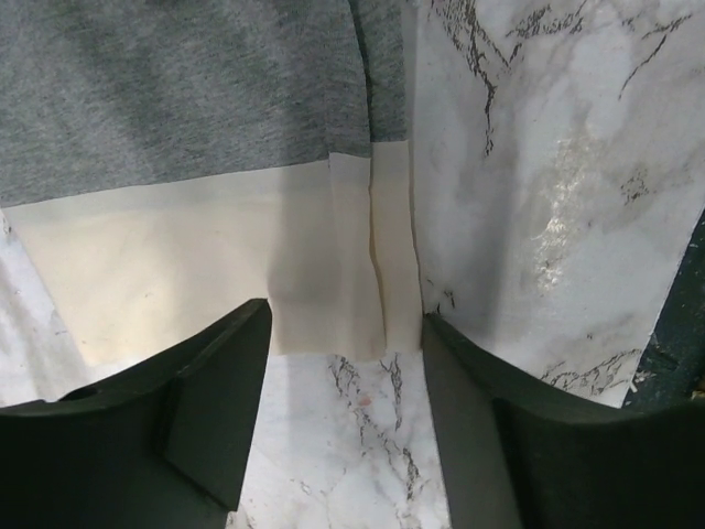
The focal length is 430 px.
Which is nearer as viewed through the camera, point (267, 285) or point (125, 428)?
point (125, 428)

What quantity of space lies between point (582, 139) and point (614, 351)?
7.1cm

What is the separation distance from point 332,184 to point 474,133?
0.045 m

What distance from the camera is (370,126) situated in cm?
12.8

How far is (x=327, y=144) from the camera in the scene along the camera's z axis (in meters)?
0.131

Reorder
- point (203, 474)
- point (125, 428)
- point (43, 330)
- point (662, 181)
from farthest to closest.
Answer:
point (43, 330) → point (662, 181) → point (203, 474) → point (125, 428)

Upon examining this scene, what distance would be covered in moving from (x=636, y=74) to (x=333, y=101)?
0.080 m

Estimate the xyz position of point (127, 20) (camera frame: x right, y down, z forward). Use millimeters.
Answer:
(-68, -75, 128)

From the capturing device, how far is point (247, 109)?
5.19 inches

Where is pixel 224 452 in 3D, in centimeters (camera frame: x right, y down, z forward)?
(-3.3, 4.6, 10.8)

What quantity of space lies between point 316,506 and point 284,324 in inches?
4.07

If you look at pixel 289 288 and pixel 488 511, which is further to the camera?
pixel 289 288

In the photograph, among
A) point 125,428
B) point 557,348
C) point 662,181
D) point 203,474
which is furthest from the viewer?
point 557,348

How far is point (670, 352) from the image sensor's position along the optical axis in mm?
154

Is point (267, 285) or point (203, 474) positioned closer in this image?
point (203, 474)

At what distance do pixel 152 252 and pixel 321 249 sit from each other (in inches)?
2.52

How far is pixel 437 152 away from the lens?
5.06 inches

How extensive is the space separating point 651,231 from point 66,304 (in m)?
0.208

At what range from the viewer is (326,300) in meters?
0.154

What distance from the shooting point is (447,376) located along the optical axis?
112 millimetres

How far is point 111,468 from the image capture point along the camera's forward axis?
2.48 inches

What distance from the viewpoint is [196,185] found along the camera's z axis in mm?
145

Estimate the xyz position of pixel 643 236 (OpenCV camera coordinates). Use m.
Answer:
(0.084, -0.010, 0.125)
